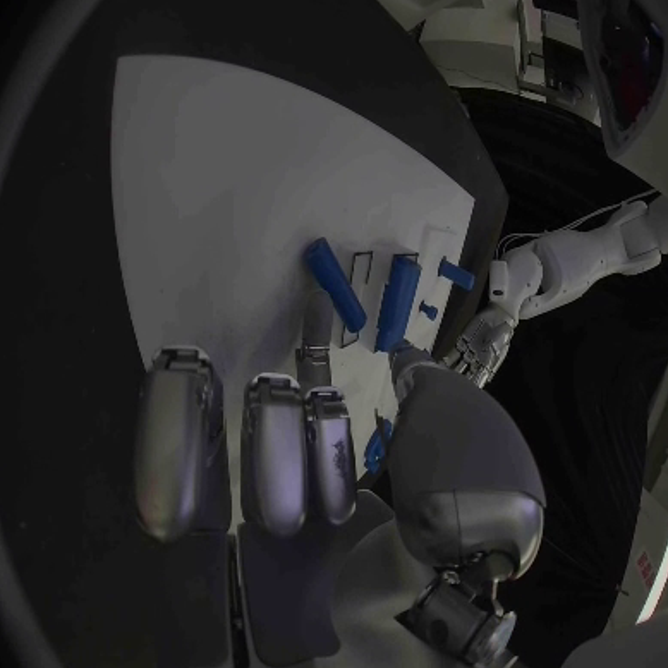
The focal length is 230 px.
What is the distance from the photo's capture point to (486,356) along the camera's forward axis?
0.353m

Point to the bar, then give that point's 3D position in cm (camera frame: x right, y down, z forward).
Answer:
(334, 284), at (0.0, -2.3, 13.3)

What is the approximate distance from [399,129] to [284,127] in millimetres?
96

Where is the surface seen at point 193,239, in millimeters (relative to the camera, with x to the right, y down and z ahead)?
(-59, -32, 85)

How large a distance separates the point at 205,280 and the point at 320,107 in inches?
3.52

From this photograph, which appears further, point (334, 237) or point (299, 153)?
point (334, 237)

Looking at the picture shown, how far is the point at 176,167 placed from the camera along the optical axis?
0.229 ft

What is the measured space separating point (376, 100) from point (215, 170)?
10.8 cm

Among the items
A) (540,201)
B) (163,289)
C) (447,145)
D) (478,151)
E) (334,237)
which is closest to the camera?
(163,289)

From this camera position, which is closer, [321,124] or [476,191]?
[321,124]

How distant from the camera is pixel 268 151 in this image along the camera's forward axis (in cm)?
9.4

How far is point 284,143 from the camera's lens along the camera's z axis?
9.7 centimetres

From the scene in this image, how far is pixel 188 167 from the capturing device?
73mm

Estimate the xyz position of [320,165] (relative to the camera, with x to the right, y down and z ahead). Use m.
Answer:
(-0.008, -0.073, 0.114)

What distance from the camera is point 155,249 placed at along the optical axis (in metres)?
0.074

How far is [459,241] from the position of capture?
29.5 cm

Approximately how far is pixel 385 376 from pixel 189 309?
22.3 cm

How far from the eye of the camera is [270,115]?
0.087m
